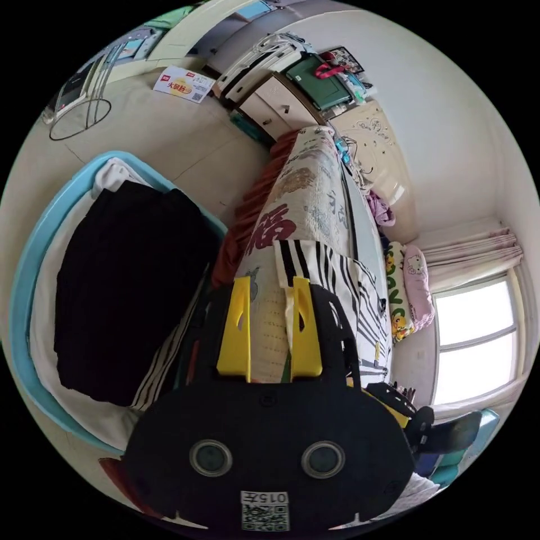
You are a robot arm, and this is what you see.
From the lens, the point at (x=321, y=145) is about 548 millimeters away.
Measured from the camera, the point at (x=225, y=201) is 669 millimeters away.
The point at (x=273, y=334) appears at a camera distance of 151 millimeters.
